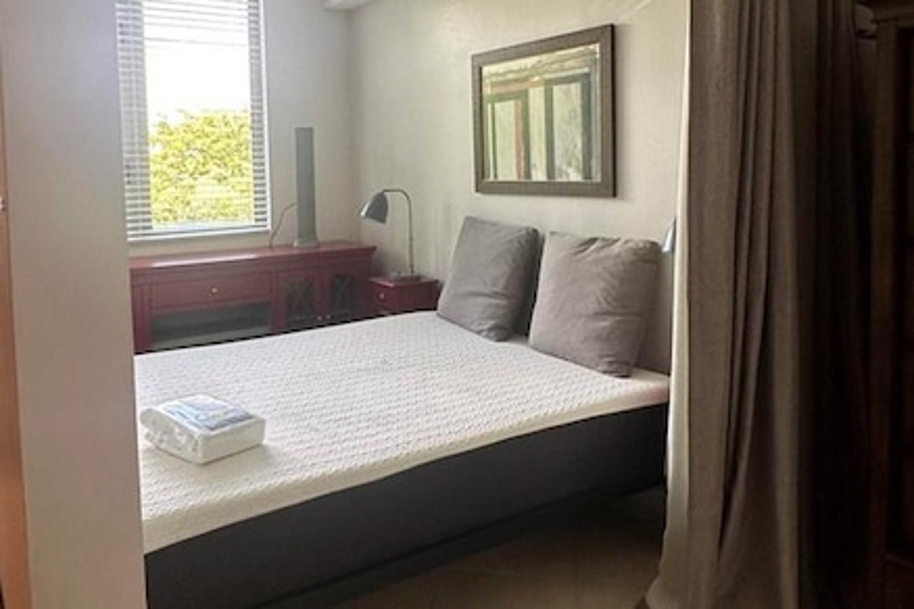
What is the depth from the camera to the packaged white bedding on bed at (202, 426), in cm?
179.8
